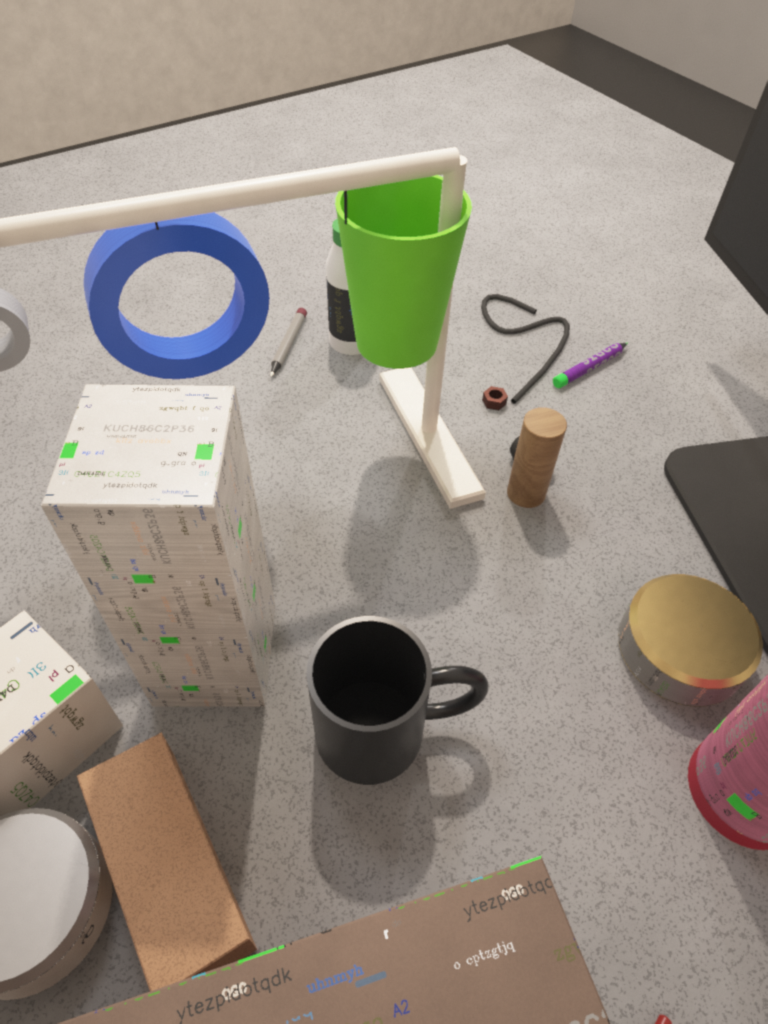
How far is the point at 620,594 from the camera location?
20.70 inches

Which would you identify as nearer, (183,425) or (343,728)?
(183,425)

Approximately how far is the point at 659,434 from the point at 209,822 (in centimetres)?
47.0

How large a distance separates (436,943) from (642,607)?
30.2 centimetres

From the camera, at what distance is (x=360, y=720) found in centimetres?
45.8

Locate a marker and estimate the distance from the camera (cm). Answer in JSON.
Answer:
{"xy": [588, 365], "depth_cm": 66.8}

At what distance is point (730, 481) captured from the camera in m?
0.583

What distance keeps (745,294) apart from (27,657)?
0.747 meters

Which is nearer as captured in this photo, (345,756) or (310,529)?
(345,756)

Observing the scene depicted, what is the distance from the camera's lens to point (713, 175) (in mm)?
921

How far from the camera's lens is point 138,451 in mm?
324

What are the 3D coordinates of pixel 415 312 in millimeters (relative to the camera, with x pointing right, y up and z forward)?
(21, 132, 479)

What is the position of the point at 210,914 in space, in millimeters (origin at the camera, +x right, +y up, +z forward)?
(-87, -201, 362)

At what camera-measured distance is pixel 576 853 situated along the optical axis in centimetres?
41.6

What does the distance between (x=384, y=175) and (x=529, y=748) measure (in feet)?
1.169

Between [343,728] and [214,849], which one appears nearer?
[343,728]

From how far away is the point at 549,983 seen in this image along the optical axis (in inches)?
8.81

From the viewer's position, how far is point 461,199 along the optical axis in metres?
0.451
